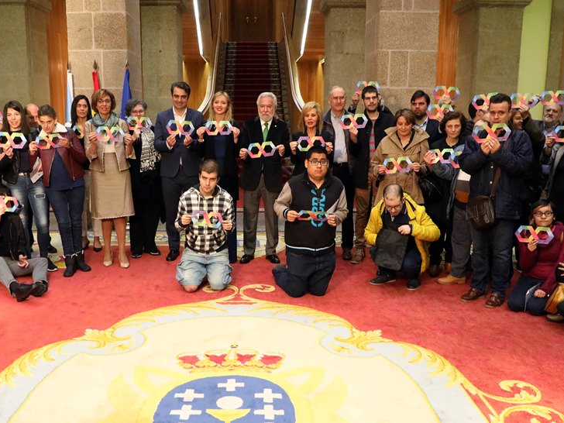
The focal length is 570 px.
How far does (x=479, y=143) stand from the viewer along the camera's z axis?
4.22 m

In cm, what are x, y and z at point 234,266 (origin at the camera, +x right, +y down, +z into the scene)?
(-45, 51, 534)

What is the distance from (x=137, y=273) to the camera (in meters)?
5.00

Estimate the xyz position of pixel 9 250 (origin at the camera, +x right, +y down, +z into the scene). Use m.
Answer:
(-2.29, 0.33, 4.68)

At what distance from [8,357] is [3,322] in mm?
613

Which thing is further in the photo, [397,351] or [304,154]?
[304,154]

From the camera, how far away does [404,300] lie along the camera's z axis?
443 centimetres

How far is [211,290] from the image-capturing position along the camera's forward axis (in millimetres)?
4613

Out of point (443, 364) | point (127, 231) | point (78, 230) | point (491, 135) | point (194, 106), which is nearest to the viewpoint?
point (443, 364)

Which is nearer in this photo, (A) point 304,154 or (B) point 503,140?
(B) point 503,140

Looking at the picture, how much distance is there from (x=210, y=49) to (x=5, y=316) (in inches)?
473

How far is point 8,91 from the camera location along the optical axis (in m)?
8.69

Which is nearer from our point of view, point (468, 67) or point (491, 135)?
point (491, 135)

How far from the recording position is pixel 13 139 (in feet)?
15.3

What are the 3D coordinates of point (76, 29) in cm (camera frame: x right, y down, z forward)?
(-234, -207, 638)

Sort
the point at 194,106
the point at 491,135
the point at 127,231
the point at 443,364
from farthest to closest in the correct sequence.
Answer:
the point at 194,106
the point at 127,231
the point at 491,135
the point at 443,364

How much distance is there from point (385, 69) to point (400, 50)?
254 millimetres

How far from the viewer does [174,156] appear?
5.20m

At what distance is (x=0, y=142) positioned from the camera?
4.66 m

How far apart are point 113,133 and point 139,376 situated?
245 centimetres

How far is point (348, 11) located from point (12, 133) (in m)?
6.63

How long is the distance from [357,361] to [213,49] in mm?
12953

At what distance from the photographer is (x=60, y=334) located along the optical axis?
3652 mm
